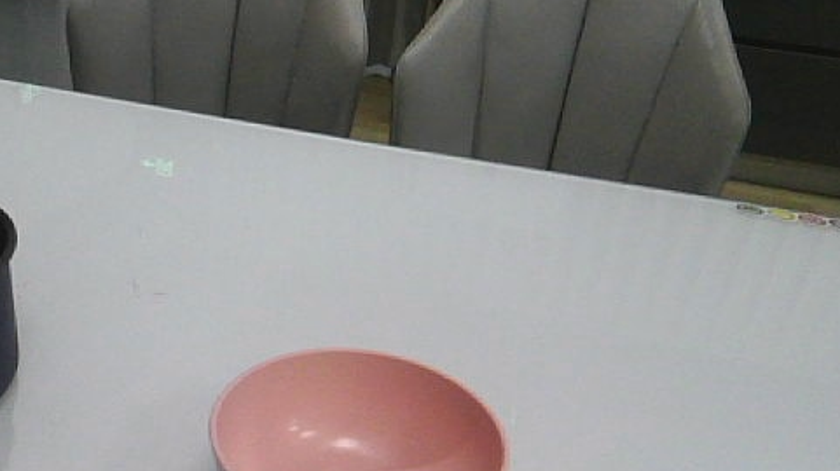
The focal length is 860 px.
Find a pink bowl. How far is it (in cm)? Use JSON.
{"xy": [327, 426], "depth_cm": 44.4}
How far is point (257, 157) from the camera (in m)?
0.84
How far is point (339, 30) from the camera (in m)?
1.24
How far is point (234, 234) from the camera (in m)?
0.69
